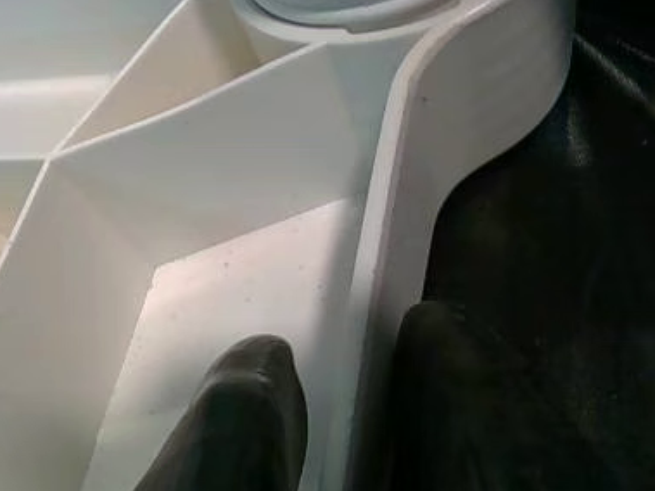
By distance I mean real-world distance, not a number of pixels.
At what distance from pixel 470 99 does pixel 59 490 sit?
99mm

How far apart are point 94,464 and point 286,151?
69 mm

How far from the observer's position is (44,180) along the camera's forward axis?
12.9 centimetres

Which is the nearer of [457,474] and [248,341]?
[457,474]

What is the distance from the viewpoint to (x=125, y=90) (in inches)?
5.72

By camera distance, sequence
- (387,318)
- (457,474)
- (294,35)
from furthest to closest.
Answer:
(294,35) → (387,318) → (457,474)

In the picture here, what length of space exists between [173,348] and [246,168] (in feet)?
0.127

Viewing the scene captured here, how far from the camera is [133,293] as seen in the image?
0.487ft

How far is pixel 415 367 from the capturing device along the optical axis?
8.4cm

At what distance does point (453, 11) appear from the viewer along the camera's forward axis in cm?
11.3

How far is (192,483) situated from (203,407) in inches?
0.46

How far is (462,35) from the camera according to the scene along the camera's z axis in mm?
111

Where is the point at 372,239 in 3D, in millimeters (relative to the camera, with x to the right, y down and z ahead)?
(5, -1, 89)

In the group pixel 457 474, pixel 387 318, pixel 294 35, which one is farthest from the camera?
pixel 294 35

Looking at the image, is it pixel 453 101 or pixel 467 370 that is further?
pixel 453 101

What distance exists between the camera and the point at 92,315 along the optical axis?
13.5cm

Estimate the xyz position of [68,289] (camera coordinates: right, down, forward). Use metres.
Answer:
(-0.050, 0.008, 0.131)

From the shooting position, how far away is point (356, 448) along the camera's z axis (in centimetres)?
7.9

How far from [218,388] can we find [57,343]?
63mm

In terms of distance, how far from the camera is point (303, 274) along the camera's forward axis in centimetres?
13.5

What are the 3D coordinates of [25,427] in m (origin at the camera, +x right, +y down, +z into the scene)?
(-0.053, 0.032, 0.118)

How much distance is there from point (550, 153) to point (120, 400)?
0.316 ft

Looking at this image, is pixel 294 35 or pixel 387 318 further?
pixel 294 35
